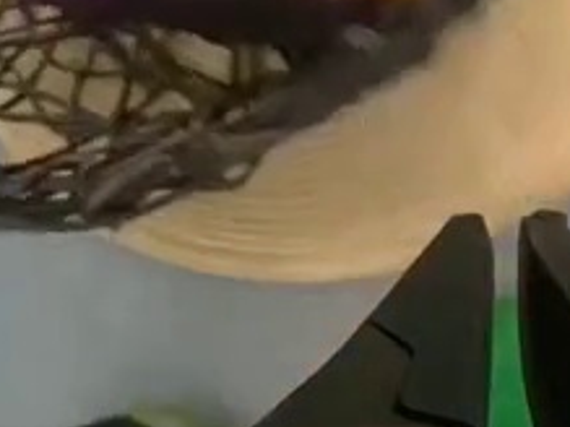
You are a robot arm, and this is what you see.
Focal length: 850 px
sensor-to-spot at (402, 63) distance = 181 mm
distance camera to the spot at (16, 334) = 359 mm
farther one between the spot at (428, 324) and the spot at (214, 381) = the spot at (214, 381)
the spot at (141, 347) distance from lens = 329 mm
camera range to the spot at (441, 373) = 67 mm
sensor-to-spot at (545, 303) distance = 84 mm
